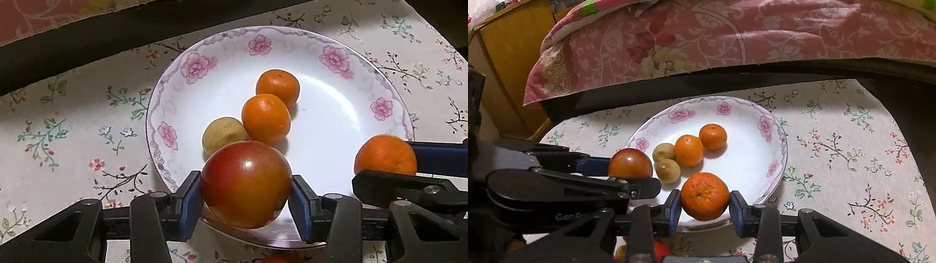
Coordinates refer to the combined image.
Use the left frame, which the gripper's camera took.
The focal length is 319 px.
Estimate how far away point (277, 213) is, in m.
0.134
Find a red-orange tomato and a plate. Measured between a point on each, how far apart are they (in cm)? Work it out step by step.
Red-orange tomato: at (246, 185), depth ≈ 12.8 cm
Plate: at (338, 60), depth ≈ 25.7 cm
Gap in the image plane ≈ 10.4 cm
Depth gap = 25.7 - 12.8 = 12.9 cm
Straight-line distance = √(gap in the image plane² + depth gap²) = √(10.4² + 12.9²) = 16.6 cm
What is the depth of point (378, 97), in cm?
23.3
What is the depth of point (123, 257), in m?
0.164
